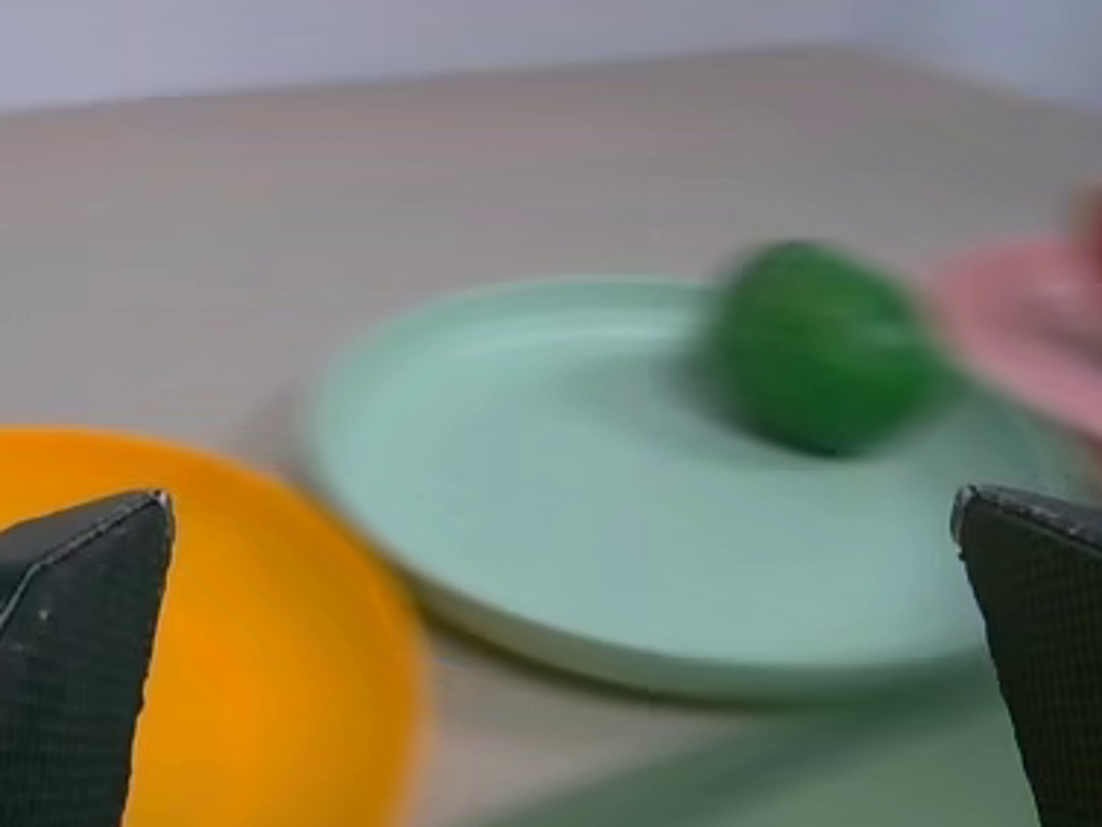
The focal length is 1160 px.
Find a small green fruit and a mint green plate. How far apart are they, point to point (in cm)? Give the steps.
Small green fruit: pixel (828, 363), depth ~ 31.2 cm
Mint green plate: pixel (524, 439), depth ~ 33.8 cm
Difference across the image ~ 8.3 cm
Depth difference = 33.8 - 31.2 = 2.6 cm
Distance = sqrt(difference across the image**2 + depth difference**2) = sqrt(8.3**2 + 2.6**2) = 8.7 cm
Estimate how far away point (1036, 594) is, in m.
0.089
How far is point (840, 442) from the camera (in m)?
0.322
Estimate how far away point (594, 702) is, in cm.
24.0
